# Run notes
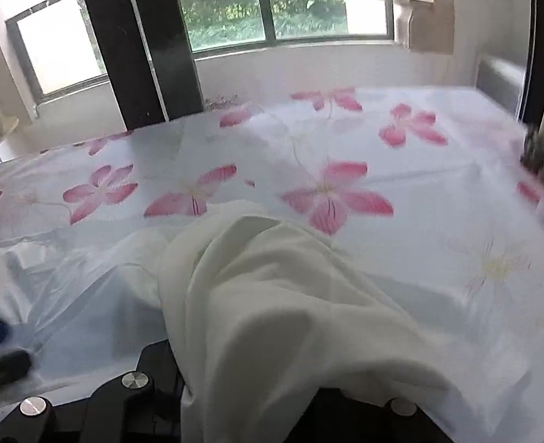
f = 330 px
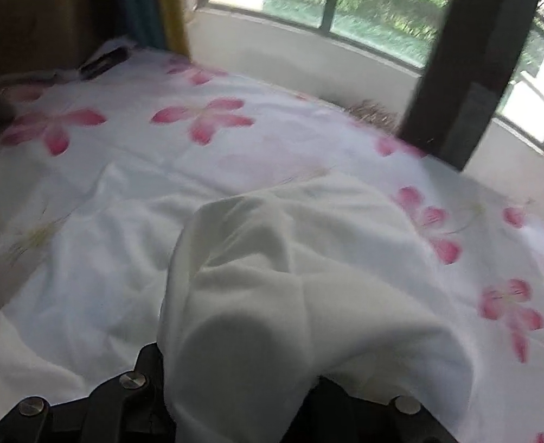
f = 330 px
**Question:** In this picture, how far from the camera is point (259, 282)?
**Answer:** 9.1 centimetres.

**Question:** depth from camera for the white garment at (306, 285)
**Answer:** 9.1 centimetres.

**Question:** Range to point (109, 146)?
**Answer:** 27.5 centimetres.

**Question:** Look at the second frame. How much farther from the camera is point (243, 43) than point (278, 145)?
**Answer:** 134.9 centimetres.

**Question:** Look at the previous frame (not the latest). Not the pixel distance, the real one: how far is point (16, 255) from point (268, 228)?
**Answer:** 28.2 centimetres.

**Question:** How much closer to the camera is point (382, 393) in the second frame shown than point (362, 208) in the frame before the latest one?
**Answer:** 17.6 centimetres.

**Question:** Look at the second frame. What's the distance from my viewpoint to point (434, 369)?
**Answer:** 8.9 centimetres.

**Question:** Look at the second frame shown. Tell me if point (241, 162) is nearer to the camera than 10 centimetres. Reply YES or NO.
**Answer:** NO.

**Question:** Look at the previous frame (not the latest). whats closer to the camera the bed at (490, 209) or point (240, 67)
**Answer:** The bed at (490, 209).

